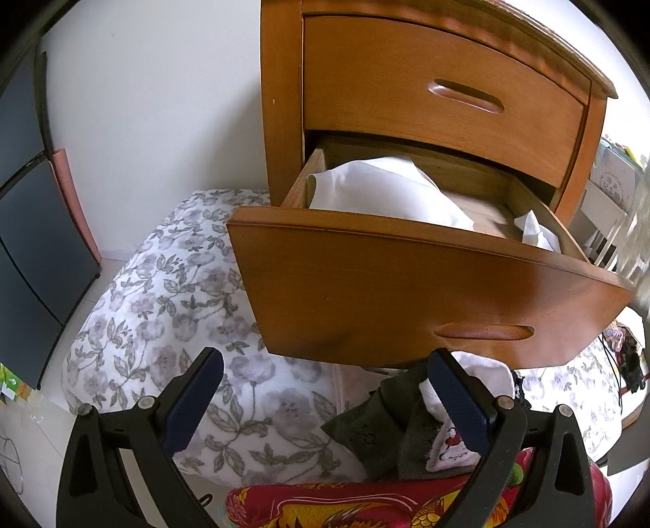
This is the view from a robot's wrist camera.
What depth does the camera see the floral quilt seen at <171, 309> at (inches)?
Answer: I'd say 15.8 inches.
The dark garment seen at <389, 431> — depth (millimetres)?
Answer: It's about 211 millimetres away.
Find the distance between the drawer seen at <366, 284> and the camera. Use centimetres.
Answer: The depth is 14.2 centimetres.
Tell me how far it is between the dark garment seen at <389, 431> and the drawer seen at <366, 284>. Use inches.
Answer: Around 6.7 inches, point to point.
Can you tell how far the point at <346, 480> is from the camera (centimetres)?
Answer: Maybe 23.1 centimetres.
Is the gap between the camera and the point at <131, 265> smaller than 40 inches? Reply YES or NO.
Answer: YES.
